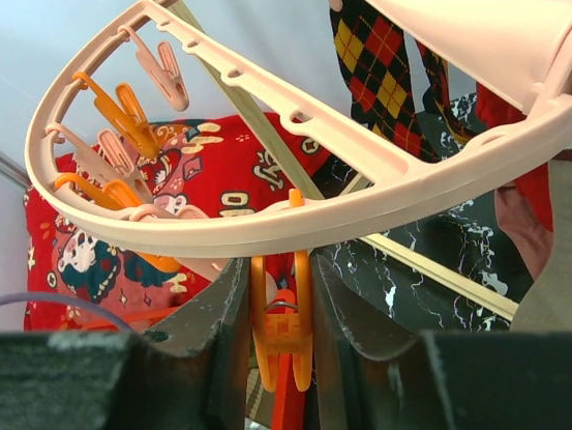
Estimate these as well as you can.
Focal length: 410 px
depth to the surface at (460,239) (cm): 53
depth excess of the surface at (408,232) over the surface at (513,72) (cm): 45
line length the surface at (513,72) to the surface at (228,148) (cm): 57
the surface at (12,288)/the surface at (228,148) farther from lens: surface at (12,288)
the surface at (290,29) z-depth (cm): 61
